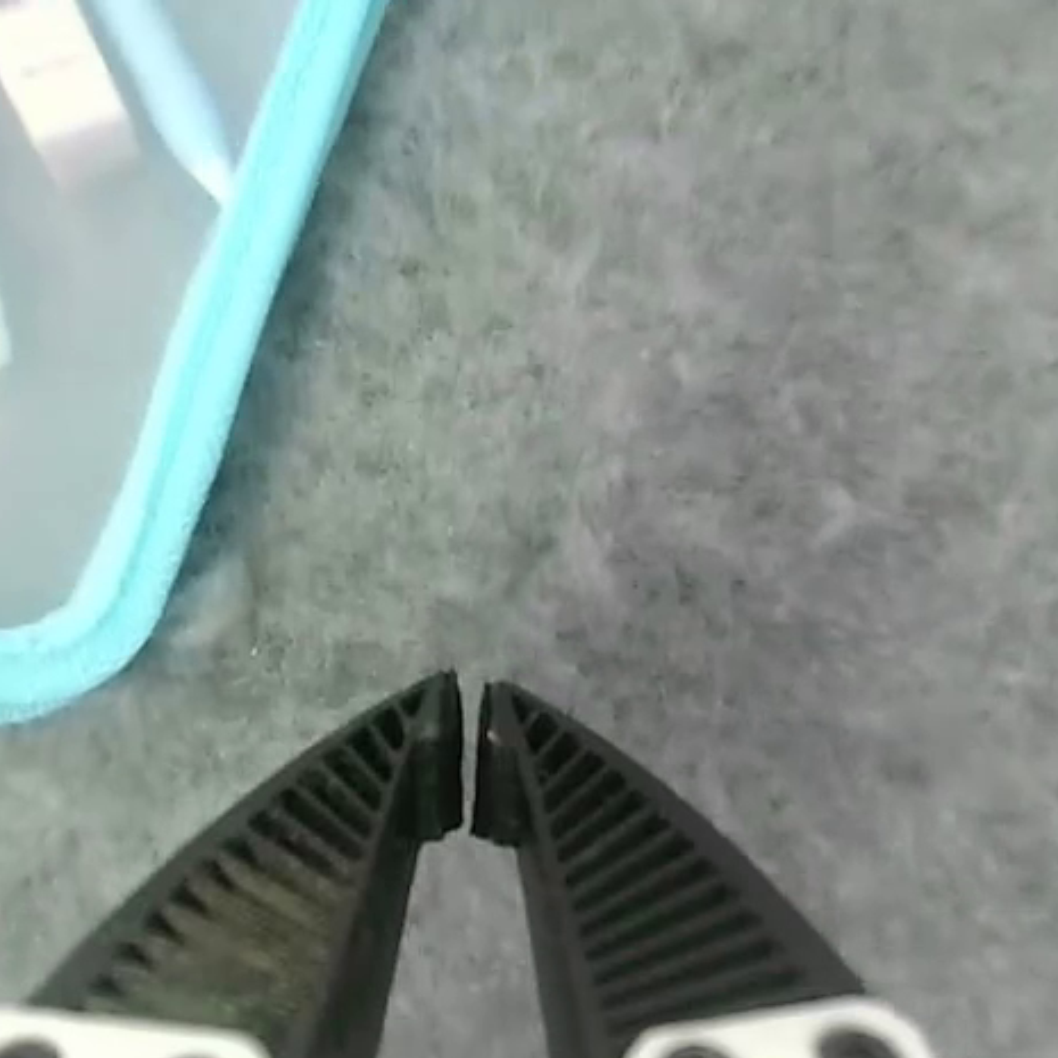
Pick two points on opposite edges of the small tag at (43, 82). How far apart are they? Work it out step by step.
Actual span ≈ 1.8 cm
Endpoints: (10, 99), (100, 55)
Span in the image = √((100 − 10)² + (99 − 55)²) = 100 px
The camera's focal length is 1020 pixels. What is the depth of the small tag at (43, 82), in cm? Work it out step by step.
Depth = focal length × actual span ÷ span in the image = 1020 × 1.8 ÷ 100 = 18.4 cm
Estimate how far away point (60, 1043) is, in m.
0.071
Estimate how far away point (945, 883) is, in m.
0.197
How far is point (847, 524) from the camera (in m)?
0.202
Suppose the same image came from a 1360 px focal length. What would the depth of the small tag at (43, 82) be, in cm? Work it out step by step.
Depth = focal length × actual span ÷ span in the image = 1360 × 1.8 ÷ 100 = 24.5 cm
